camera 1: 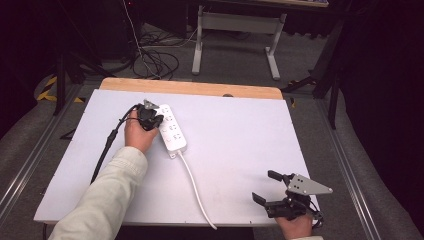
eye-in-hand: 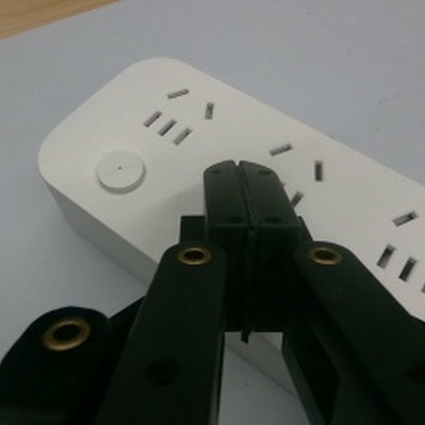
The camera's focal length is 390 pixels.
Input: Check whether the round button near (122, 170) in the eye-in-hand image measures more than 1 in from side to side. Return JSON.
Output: {"answer": false}
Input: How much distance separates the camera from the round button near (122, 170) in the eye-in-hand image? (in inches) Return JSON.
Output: {"answer_in": 4.7}
